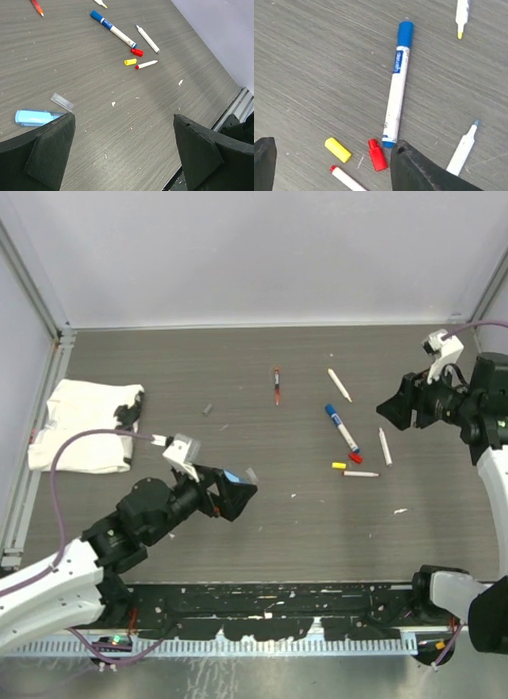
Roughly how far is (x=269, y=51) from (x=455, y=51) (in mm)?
223

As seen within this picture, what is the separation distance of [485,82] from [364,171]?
15.9cm

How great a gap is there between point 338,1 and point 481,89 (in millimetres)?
199

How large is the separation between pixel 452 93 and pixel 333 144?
140 millimetres

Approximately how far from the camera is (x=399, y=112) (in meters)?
0.379

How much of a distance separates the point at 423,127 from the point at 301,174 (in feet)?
0.473

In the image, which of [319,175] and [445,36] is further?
[445,36]

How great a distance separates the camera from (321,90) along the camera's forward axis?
1.326 feet

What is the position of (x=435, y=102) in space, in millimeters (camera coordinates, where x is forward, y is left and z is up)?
(386, -58, -8)

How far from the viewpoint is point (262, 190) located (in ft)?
0.397

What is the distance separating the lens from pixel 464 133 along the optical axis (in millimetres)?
374

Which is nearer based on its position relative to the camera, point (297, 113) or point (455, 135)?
point (455, 135)

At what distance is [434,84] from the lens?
0.391 meters

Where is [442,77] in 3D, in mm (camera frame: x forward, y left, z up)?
(392, -65, 20)

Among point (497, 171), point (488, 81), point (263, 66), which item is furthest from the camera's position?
point (263, 66)

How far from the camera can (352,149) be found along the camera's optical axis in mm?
382

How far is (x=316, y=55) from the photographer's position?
417mm

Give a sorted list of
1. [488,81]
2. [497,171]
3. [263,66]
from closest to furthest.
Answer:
[497,171], [488,81], [263,66]

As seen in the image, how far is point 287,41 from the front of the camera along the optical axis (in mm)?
426

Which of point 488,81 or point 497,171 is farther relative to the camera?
point 488,81

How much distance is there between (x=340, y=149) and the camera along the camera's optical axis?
375mm

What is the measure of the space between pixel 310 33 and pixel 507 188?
27.9cm

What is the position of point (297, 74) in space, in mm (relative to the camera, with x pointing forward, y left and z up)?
(413, 101, 25)
